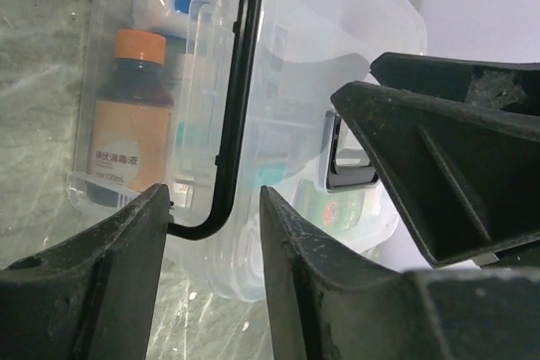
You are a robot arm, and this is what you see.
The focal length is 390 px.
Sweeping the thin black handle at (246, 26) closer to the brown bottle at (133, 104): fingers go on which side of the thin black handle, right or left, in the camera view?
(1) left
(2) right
(2)
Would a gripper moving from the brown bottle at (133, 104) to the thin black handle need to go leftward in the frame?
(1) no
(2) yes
(1)
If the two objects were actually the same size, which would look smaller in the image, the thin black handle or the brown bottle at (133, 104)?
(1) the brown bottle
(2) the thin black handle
(1)
